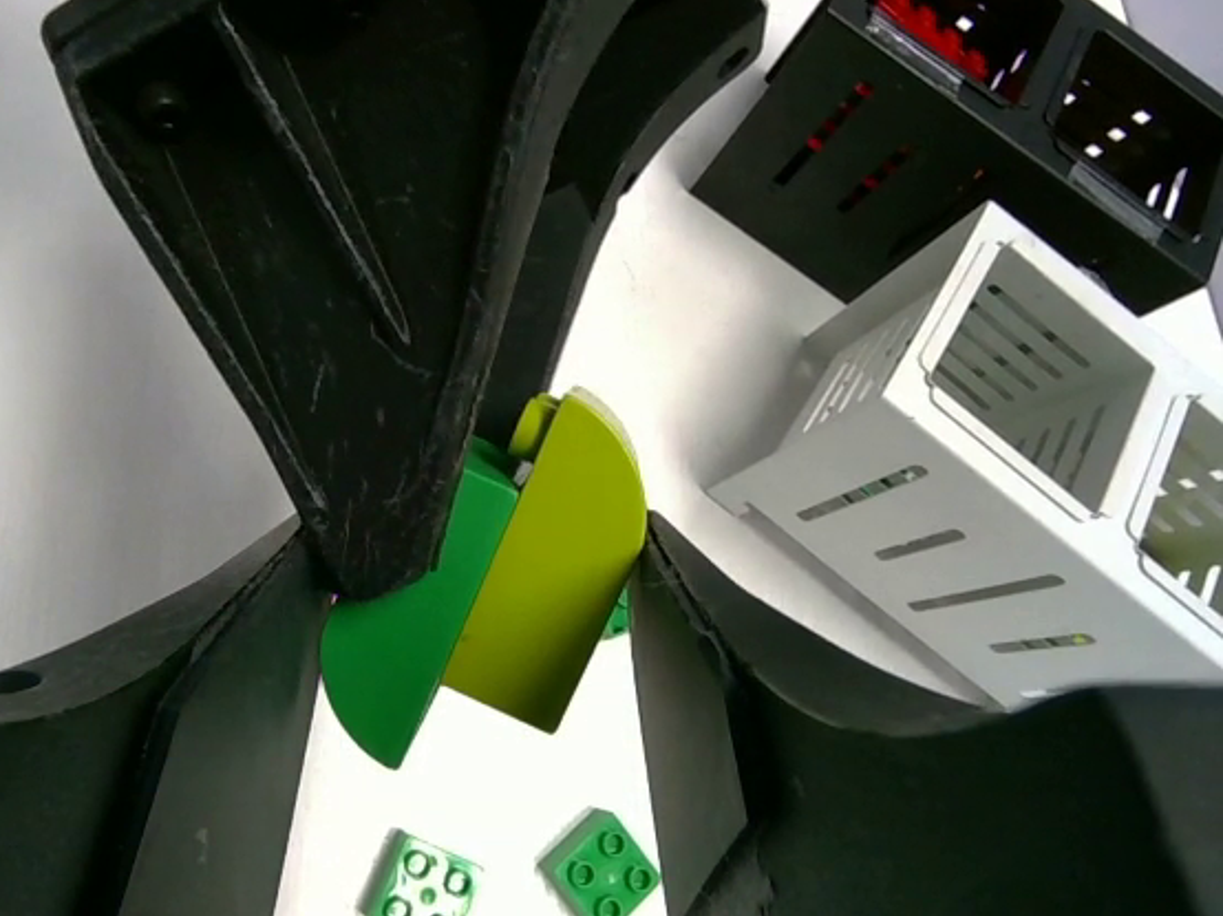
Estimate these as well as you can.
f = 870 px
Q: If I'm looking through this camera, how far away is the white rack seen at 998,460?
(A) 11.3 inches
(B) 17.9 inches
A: A
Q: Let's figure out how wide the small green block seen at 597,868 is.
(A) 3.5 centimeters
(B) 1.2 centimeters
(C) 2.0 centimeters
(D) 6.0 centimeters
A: A
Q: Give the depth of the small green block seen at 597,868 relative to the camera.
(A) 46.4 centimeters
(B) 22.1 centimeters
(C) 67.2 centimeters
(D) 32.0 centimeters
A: D
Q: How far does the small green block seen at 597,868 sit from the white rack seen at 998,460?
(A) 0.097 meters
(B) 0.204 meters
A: B
